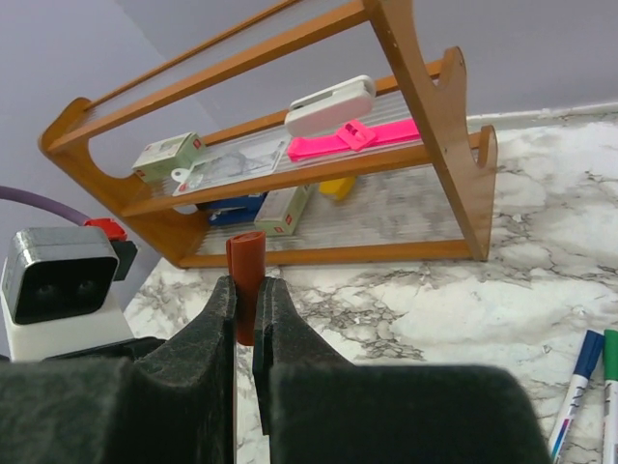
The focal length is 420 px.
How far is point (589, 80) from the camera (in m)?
0.480
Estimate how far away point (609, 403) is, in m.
0.302
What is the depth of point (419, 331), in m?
0.427
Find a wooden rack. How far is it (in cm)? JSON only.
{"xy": [459, 152], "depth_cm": 37.8}
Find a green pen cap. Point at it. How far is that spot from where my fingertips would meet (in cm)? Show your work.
Where the fingertips would meet: at (254, 286), depth ≈ 14.9 cm
Green pen cap: at (615, 345), depth ≈ 32.0 cm
Forward = object depth - fingertip depth = 32.0 - 14.9 = 17.1 cm
Right of the fingertips ≈ 27.2 cm
Down from the fingertips ≈ 6.7 cm
Straight-line distance = sqrt(forward^2 + right^2 + down^2) = sqrt(17.1^2 + 27.2^2 + 6.7^2) = 32.8 cm
